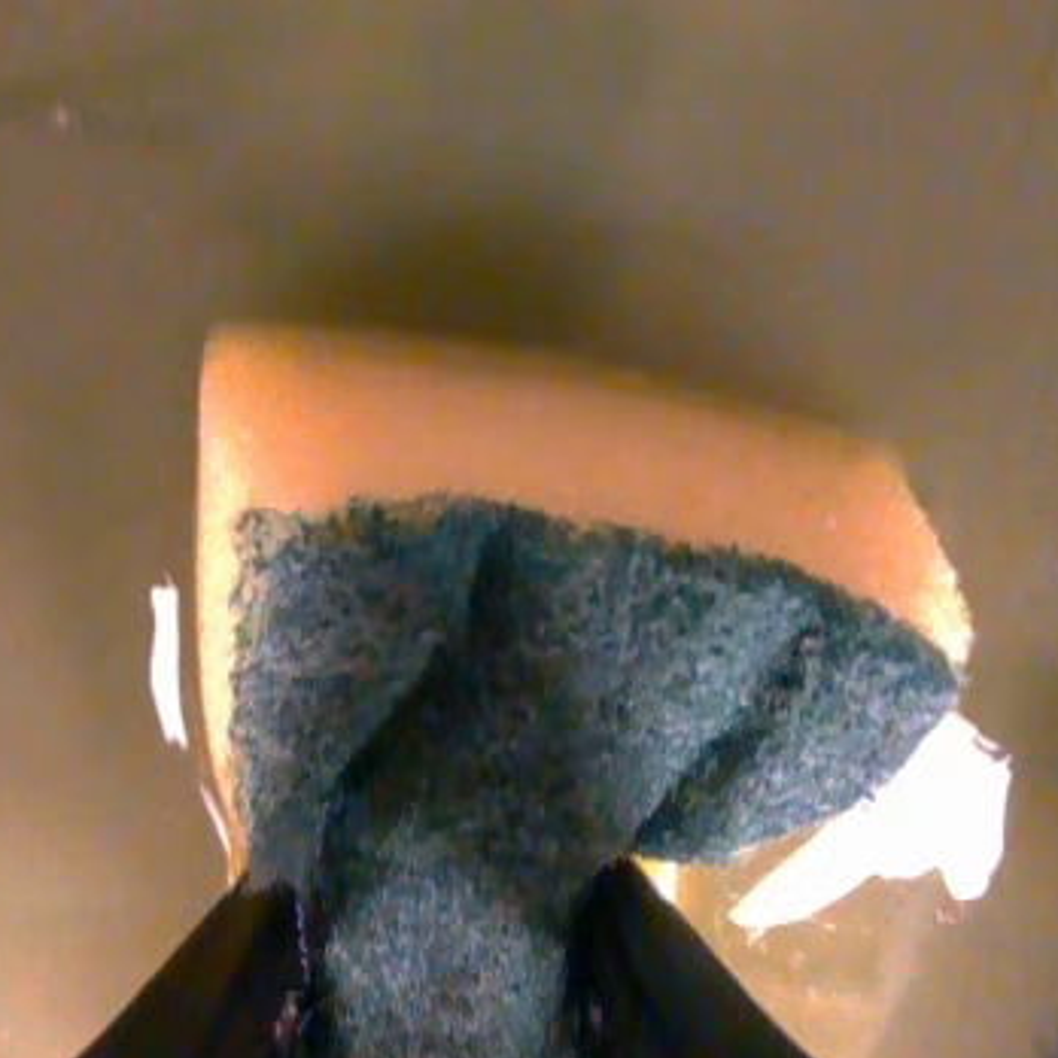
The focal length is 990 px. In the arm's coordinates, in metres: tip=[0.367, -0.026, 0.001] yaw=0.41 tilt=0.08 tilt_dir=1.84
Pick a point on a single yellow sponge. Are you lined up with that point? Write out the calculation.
Single yellow sponge: at (536, 457)
Spot straight below the gripper: (441, 898)
Offset right in the picture ≈ 0.006 m
Offset up in the picture ≈ 0.047 m
Picture right, in the arm's axes = (cos(yaw), sin(yaw)) = (cos(0.41), sin(0.41)) = (0.917, 0.399)
Picture up, in the arm's axes = (-sin(yaw), cos(yaw)) = (-0.399, 0.917)
Move = offset right * picture right + offset up * picture up = 0.006 * (0.917, 0.399) + 0.047 * (-0.399, 0.917) = (-0.013, 0.045) m
Goal = tip + move = (0.367, -0.026) + (-0.013, 0.045) = (0.354, 0.019) m
Distance to move = sqrt((-0.013)^2 + 0.045^2) = 0.047 m
Lined up (within 0.02 m)? 0.047 >= 0.02, so no
